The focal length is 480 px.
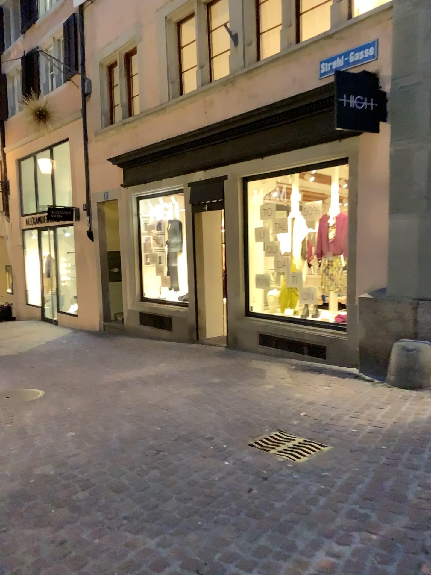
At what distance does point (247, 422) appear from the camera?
3.92 meters

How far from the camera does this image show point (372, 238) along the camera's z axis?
492cm

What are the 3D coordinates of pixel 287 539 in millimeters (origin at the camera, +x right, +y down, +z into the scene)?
(338, 1198, 2217)

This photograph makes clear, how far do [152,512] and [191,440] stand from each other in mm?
1078

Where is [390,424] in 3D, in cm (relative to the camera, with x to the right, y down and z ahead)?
(134, 109, 364)

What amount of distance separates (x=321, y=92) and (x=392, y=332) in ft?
8.41

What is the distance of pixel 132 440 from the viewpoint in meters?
3.69

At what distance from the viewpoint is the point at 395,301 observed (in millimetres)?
4746

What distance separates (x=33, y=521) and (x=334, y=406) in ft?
8.40

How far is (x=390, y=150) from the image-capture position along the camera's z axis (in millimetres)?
4742

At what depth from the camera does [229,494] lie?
2.68 m

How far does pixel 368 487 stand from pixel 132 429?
2.01m

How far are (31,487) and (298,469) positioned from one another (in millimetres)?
1643

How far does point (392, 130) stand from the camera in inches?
185

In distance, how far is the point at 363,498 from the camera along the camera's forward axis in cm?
255

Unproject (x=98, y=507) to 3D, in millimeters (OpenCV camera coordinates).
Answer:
(-632, 1236, 2604)

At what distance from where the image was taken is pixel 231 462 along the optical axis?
123 inches
